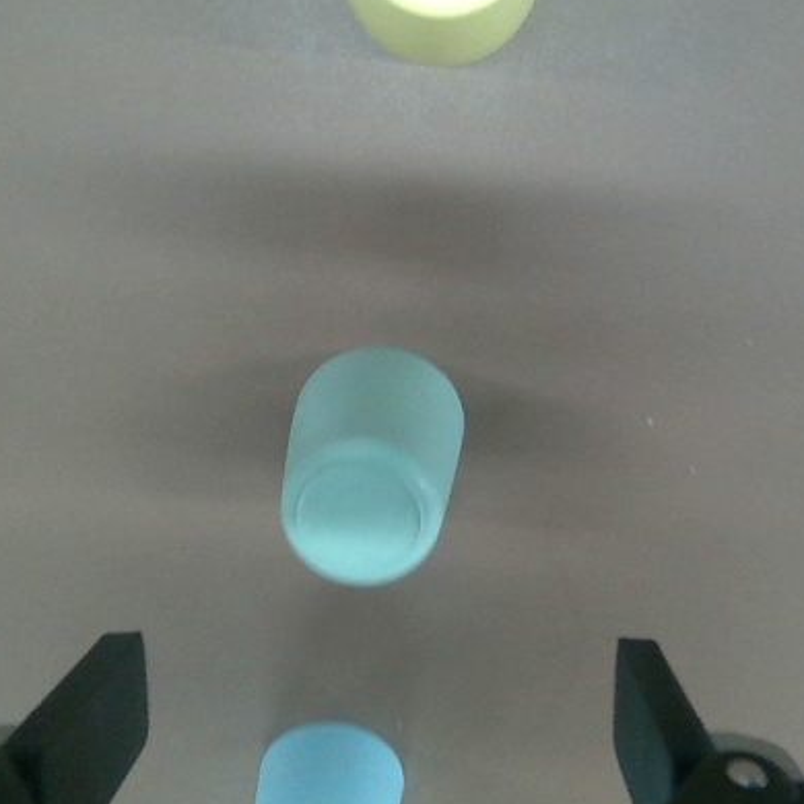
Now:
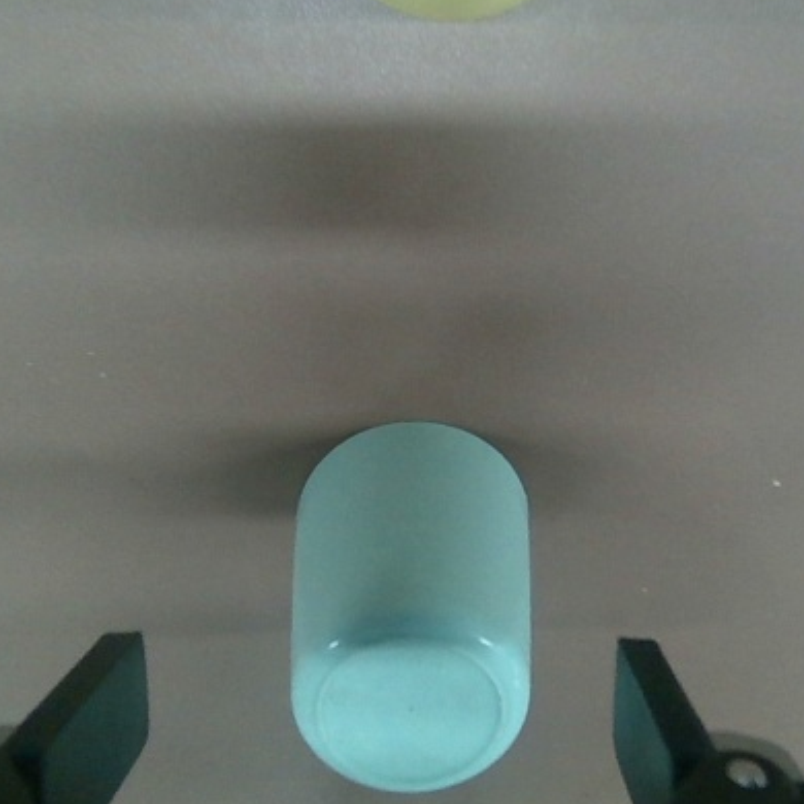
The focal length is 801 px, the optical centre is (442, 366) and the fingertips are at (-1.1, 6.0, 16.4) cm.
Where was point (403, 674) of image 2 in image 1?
[358, 489]
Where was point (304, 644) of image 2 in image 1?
[293, 463]
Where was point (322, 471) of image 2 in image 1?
[315, 376]
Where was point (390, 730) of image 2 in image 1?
[347, 531]
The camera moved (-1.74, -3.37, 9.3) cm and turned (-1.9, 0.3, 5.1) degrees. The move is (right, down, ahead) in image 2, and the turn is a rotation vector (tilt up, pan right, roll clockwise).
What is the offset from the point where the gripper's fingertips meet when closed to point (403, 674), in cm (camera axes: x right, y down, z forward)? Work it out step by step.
Same point in image 1: (358, 489)
Lens distortion: small
Without the rotation = (358, 489) rotated by (1.9, -0.3, -5.1) degrees = (364, 469)
Shift in y = 469 − 674 = -205 px
Pixels from centre = 469 − 366 = 103 px
Depth = (focal length × move down − pixels from centre × move ahead) ÷ shift = (801 × (-3.37) − 103 × 9.3) ÷ (-205) = (-2699.37 − 957.9) ÷ (-205) = -3657.27 ÷ (-205) = 17.8 cm
Right of the camera = (x − centre x) × depth ÷ focal length = (403 − 442) × 17.8 ÷ 801 = -0.9 cm
Down from the camera = (y − centre y) × depth ÷ focal length = (674 − 366) × 17.8 ÷ 801 = 6.8 cm
Offset = (right, down, depth) − fingertips = (-0.9, 6.8, 17.8) − (-1.1, 6.0, 16.4) = (0.2, 0.8, 1.4) cm
Between the fingers? maybe
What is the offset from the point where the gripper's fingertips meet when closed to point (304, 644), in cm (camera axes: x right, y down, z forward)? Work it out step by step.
Same point in image 1: (293, 463)
Lens distortion: small
Without the rotation = (293, 463) rotated by (1.9, -0.3, -5.1) degrees = (297, 449)
Shift in y = 449 − 644 = -195 px
Pixels from centre = 449 − 366 = 83 px
Depth = (focal length × move down − pixels from centre × move ahead) ÷ shift = (801 × (-3.37) − 83 × 9.3) ÷ (-195) = (-2699.37 − 771.9) ÷ (-195) = -3471.27 ÷ (-195) = 17.8 cm
Right of the camera = (x − centre x) × depth ÷ focal length = (304 − 442) × 17.8 ÷ 801 = -3.1 cm
Down from the camera = (y − centre y) × depth ÷ focal length = (644 − 366) × 17.8 ÷ 801 = 6.2 cm
Offset = (right, down, depth) − fingertips = (-3.1, 6.2, 17.8) − (-1.1, 6.0, 16.4) = (-2.0, 0.2, 1.4) cm
Between the fingers? maybe
